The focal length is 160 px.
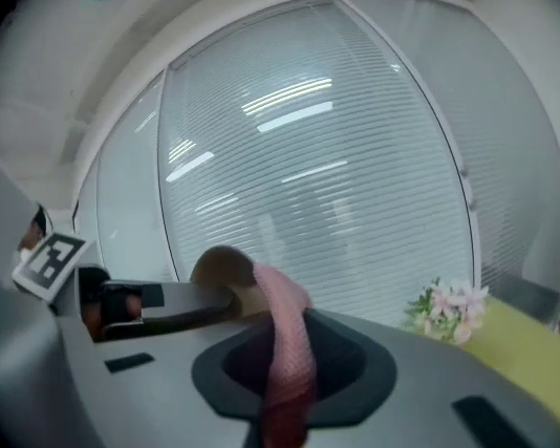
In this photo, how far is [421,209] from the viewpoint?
329mm

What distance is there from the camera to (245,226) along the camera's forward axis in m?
0.49

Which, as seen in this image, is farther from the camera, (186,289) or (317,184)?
(317,184)

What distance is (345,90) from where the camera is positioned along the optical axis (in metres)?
0.38

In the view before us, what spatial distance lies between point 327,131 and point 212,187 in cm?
40.6

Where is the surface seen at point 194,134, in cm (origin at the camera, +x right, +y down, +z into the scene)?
(-34.0, -34.8, 54.8)

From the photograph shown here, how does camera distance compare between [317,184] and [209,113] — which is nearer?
[317,184]

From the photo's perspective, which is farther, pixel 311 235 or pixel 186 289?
pixel 311 235

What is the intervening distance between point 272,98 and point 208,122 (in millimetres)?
257

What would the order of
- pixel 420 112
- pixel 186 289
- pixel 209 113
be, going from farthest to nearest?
pixel 209 113 → pixel 420 112 → pixel 186 289

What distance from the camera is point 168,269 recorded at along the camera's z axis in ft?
2.00

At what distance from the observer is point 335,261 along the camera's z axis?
41.3 centimetres

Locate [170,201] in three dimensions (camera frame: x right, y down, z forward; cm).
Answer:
(-45.1, -9.2, 59.1)

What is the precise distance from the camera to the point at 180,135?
1.879 ft

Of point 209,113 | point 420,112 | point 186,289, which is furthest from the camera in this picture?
point 209,113

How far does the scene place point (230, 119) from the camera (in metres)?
0.50

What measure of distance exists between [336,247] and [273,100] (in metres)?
0.51

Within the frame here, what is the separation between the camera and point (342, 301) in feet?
1.34

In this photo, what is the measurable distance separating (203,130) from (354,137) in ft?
1.74

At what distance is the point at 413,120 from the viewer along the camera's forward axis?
319 mm

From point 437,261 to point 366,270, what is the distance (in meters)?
0.22

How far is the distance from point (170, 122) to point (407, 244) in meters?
1.04

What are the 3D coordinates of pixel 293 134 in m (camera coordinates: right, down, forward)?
(0.034, -0.265, 0.435)
